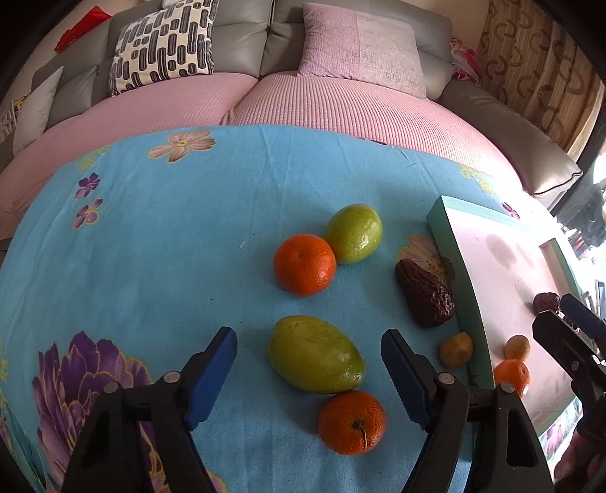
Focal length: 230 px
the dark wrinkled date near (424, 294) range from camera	13.9 cm.
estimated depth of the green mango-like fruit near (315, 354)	10.2 cm.
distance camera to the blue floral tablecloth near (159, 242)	15.5 cm.
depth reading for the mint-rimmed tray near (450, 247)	16.4 cm.
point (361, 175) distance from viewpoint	23.0 cm.
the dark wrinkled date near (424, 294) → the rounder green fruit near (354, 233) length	6.1 cm.
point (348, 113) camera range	34.0 cm.
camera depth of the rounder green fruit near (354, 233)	14.9 cm.
